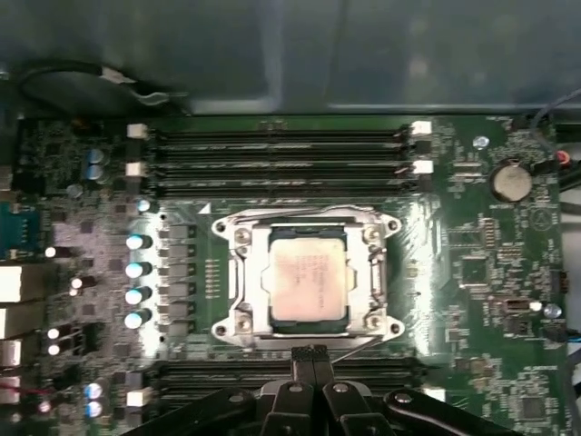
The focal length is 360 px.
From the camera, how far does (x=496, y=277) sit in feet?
0.647

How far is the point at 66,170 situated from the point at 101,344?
9.8 centimetres

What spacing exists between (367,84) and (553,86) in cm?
9.3

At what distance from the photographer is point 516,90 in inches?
7.07

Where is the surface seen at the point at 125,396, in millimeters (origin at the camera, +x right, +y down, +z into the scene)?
(-87, 94, 191)

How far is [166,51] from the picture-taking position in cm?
14.4

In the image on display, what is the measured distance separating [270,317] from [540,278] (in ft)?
0.493

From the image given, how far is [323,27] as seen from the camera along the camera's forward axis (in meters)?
0.127

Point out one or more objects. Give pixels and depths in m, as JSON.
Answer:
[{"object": "cpu", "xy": [309, 282], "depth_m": 0.188}, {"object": "green motherboard", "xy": [472, 273], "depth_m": 0.197}, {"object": "coin battery", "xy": [510, 180], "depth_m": 0.195}]

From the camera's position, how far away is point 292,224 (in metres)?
0.194

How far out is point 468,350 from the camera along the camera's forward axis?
0.195 m

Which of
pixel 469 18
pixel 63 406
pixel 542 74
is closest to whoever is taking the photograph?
pixel 469 18

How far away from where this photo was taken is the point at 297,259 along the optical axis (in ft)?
0.620

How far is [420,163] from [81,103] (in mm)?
176

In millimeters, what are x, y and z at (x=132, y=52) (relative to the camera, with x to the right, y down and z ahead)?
(-63, -68, 144)

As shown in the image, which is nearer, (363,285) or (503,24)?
(503,24)

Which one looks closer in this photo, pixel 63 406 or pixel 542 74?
pixel 542 74

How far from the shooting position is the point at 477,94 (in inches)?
7.20
